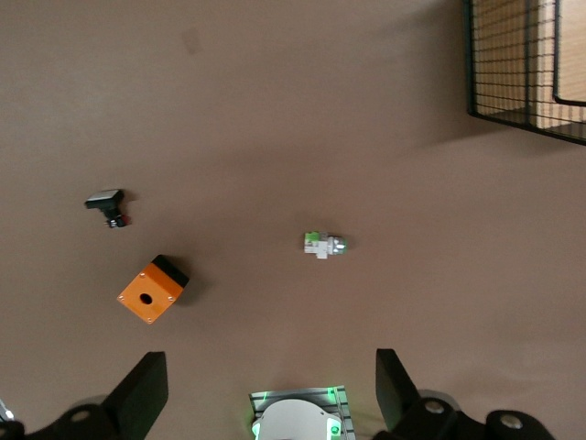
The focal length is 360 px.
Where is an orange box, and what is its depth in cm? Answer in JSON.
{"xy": [152, 291], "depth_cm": 57.2}
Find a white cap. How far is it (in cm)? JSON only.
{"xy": [320, 246], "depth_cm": 54.4}
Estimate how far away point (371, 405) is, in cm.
70.4
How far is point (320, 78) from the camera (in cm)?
48.4
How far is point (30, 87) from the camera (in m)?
0.526
